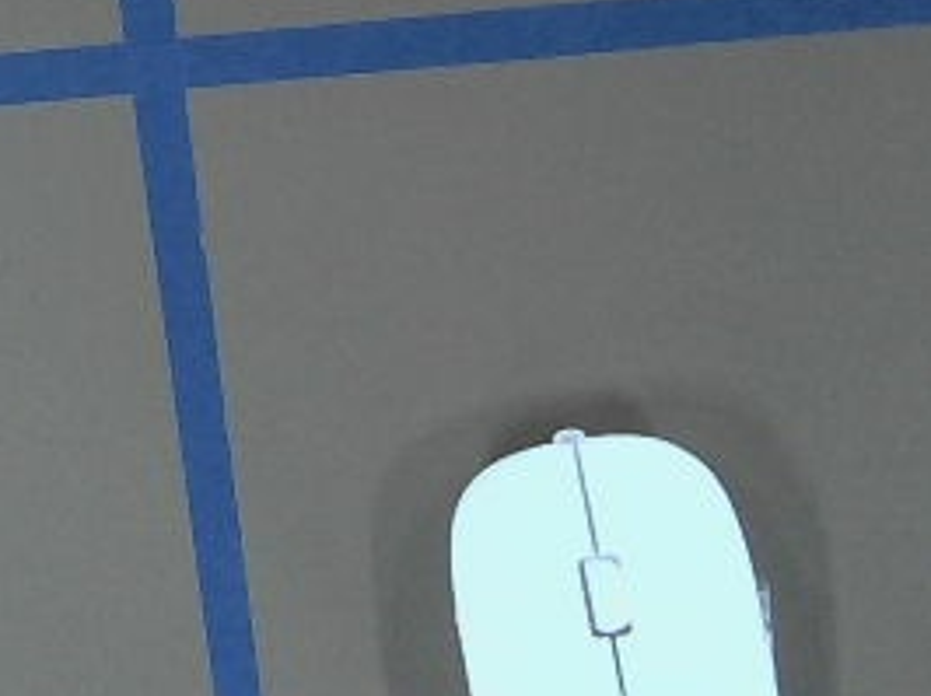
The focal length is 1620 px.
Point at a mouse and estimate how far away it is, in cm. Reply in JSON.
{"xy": [610, 599], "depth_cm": 32.9}
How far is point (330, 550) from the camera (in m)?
0.335
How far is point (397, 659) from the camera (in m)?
0.343
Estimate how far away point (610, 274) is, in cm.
30.9
